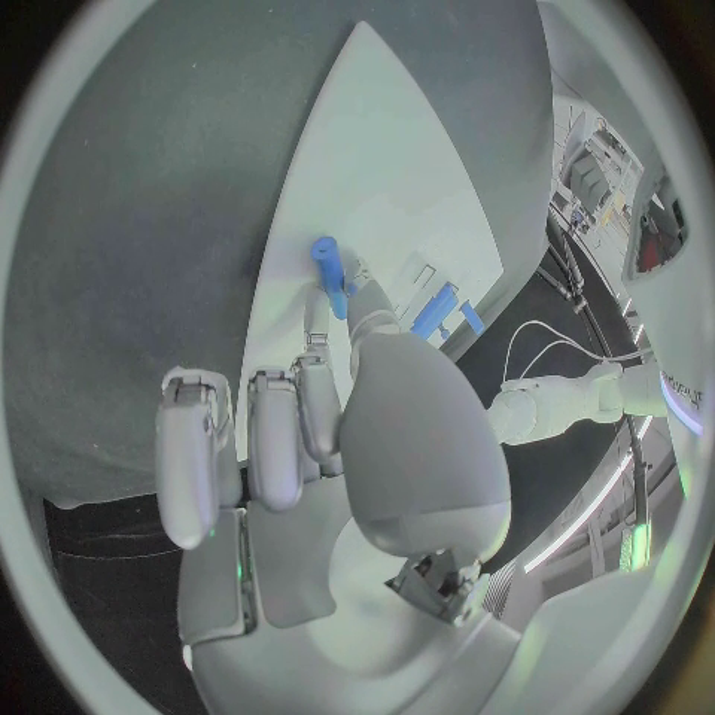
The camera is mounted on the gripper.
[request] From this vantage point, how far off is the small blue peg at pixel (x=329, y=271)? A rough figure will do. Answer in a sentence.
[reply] The small blue peg at pixel (x=329, y=271) sits 0.11 m from the camera.
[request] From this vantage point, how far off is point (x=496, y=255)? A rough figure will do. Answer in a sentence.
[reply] Point (x=496, y=255) sits 0.24 m from the camera.
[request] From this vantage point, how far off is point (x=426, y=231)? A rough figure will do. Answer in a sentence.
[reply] Point (x=426, y=231) sits 0.14 m from the camera.
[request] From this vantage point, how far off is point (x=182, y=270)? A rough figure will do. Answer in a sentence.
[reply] Point (x=182, y=270) sits 0.07 m from the camera.
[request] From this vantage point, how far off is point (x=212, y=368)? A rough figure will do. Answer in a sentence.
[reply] Point (x=212, y=368) sits 0.13 m from the camera.
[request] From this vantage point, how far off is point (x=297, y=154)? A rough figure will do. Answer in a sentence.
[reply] Point (x=297, y=154) sits 0.06 m from the camera.
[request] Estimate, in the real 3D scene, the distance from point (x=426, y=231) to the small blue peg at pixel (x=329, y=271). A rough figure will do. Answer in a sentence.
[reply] The Euclidean distance from point (x=426, y=231) to the small blue peg at pixel (x=329, y=271) measures 0.08 m.
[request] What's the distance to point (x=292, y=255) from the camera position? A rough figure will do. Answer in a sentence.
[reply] Point (x=292, y=255) appears at a camera distance of 0.10 m.
